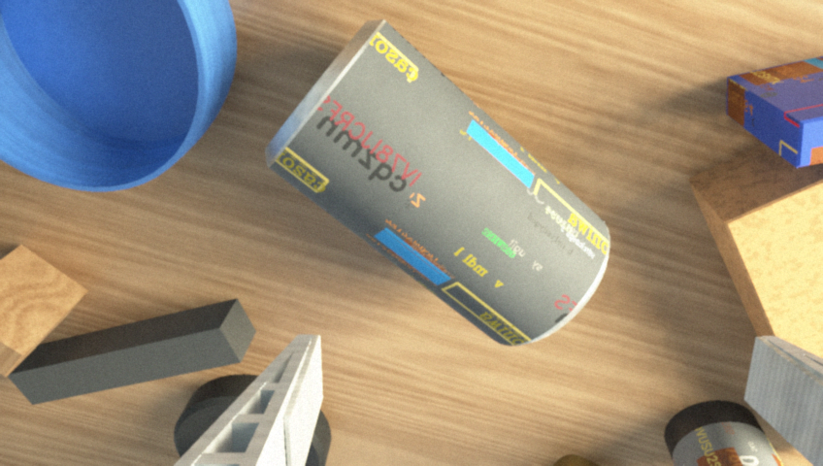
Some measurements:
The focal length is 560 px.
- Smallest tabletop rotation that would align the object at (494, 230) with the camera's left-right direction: 41°
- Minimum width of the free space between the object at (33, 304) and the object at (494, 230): 15.3 centimeters
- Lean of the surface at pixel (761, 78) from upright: 0°
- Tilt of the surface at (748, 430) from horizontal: 89°
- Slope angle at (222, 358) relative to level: 0°
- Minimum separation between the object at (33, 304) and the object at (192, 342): 1.6 centimeters
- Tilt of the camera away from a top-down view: 30°
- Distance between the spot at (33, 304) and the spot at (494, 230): 23.0 centimeters
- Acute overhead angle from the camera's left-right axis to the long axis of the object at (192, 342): 18°
